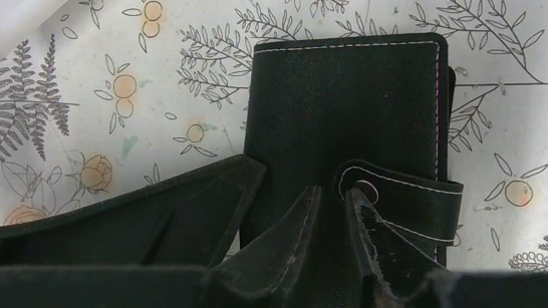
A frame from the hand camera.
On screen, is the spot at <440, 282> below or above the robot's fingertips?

below

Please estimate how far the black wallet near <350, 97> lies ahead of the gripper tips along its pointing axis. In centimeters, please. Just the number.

3.4

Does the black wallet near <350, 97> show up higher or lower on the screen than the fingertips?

higher

